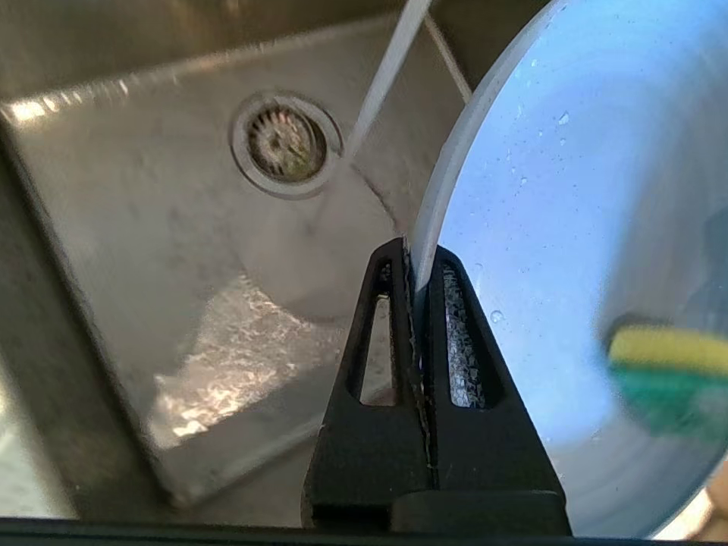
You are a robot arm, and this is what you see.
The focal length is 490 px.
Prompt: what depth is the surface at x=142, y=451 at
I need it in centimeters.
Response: The surface at x=142, y=451 lies at roughly 40.4 centimeters from the camera.

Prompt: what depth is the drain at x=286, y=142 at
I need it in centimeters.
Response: The drain at x=286, y=142 lies at roughly 51.6 centimeters from the camera.

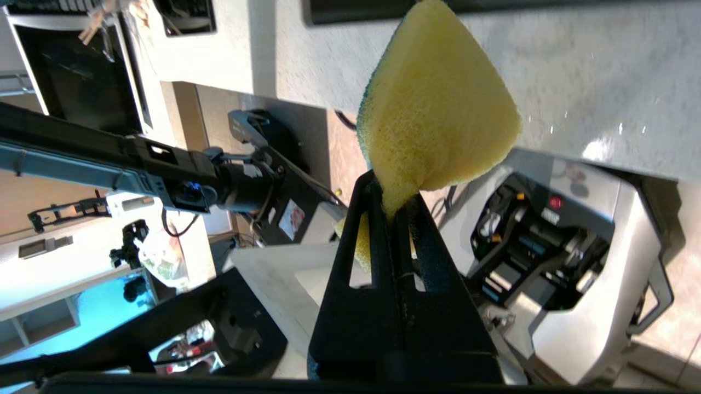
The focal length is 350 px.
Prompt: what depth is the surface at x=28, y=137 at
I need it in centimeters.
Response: The surface at x=28, y=137 lies at roughly 35.6 centimeters from the camera.

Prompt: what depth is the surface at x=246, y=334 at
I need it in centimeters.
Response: The surface at x=246, y=334 lies at roughly 26.8 centimeters from the camera.

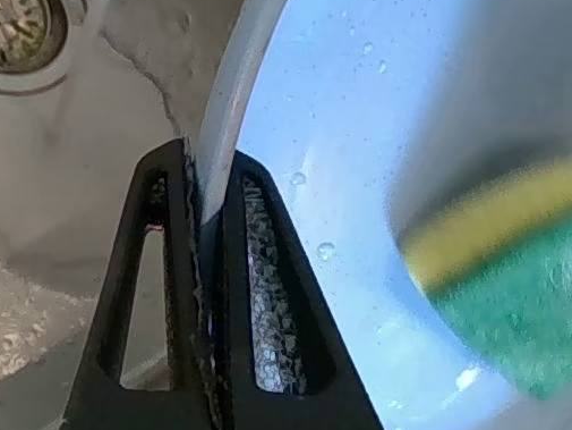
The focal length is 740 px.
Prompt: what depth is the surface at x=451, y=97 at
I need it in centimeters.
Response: The surface at x=451, y=97 lies at roughly 20.4 centimeters from the camera.

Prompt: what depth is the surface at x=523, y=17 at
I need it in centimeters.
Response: The surface at x=523, y=17 lies at roughly 21.2 centimeters from the camera.

